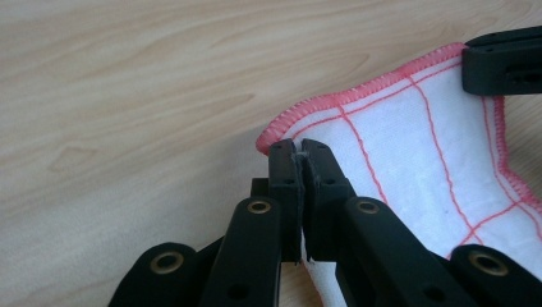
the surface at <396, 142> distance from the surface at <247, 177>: 0.08 m
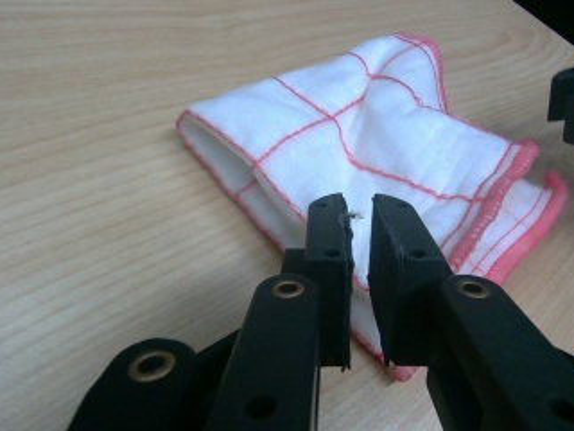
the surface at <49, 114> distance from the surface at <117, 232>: 0.06 m
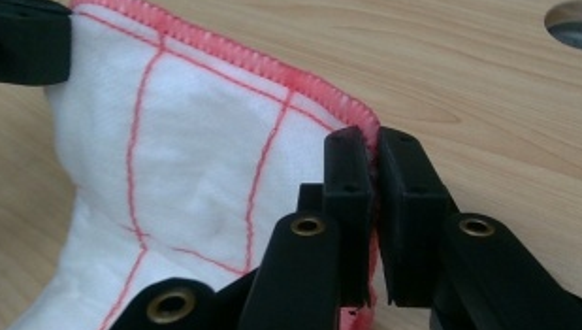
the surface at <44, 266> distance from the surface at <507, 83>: 0.26 m
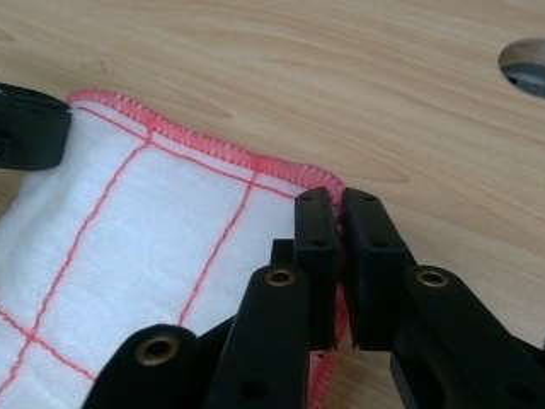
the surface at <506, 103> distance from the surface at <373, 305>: 0.16 m
